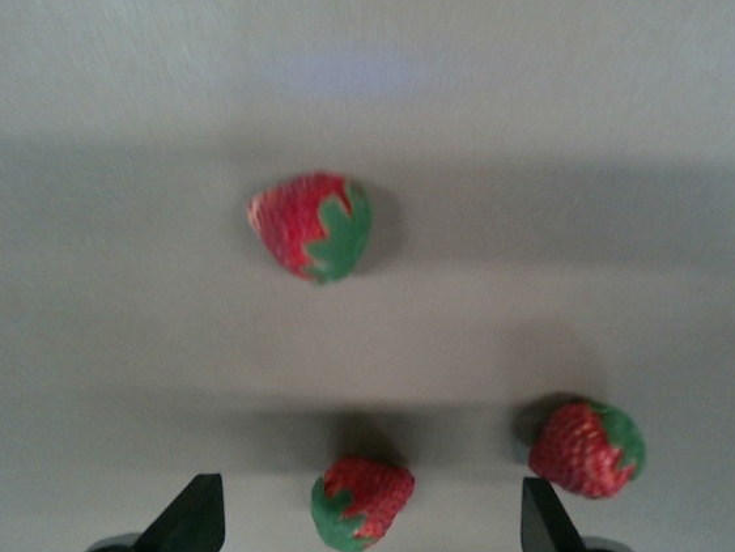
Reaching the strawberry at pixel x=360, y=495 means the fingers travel 0.6 cm left, 0.5 cm down and 0.5 cm forward.
